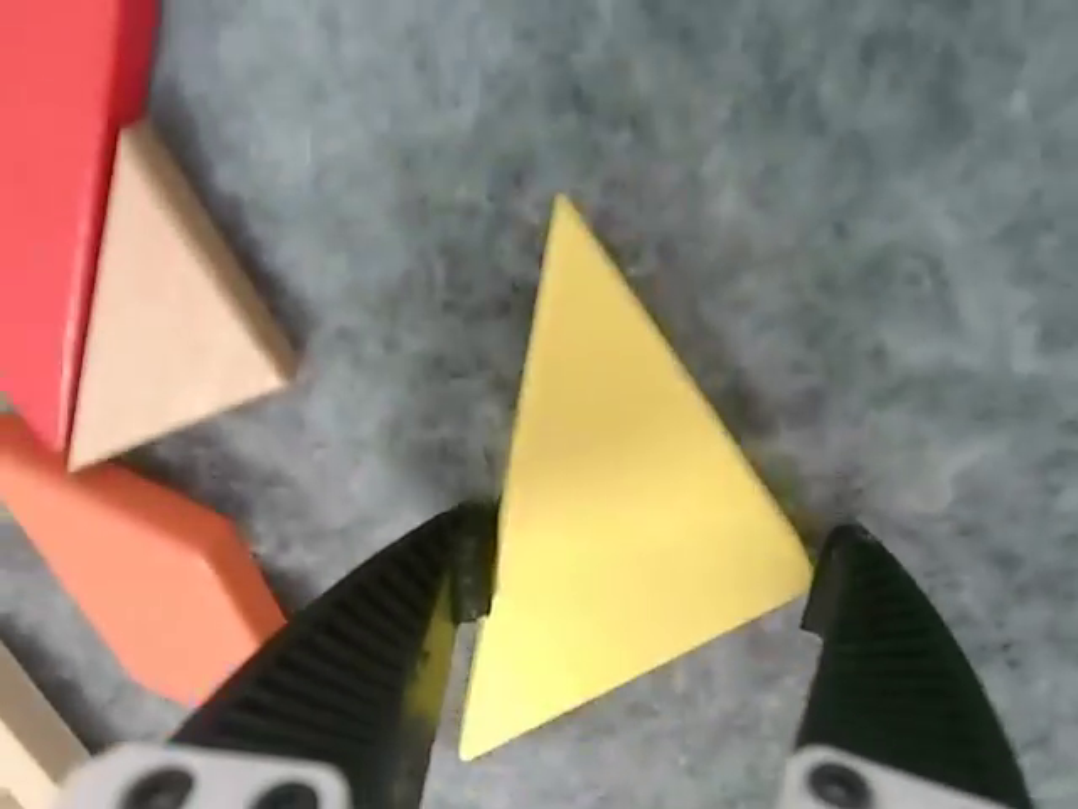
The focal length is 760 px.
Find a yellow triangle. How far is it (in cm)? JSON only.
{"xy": [617, 423], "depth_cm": 10.4}
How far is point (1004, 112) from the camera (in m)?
0.09
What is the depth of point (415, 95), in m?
0.09
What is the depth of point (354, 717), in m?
0.08
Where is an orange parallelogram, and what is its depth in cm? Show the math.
Pixel: (144, 572)
Opposite edges: (64, 587), (184, 496)
Size in pixels = sqrt((184 - 64)^2 + (587 - 496)^2) = 151 px
True size ≈ 2.3 cm
Distance = focal length * true size / size in pixels = 760 * 2.3 / 151 = 11.6 cm
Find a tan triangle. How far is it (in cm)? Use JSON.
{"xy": [167, 321], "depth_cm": 9.5}
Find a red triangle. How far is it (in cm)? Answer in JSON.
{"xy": [59, 150], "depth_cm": 8.5}
